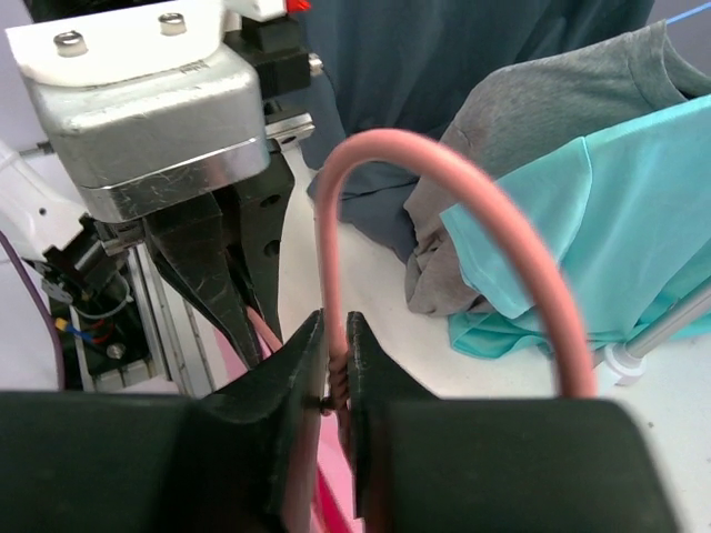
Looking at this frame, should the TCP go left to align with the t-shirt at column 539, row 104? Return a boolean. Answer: False
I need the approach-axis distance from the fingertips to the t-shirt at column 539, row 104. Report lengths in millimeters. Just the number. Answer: 233
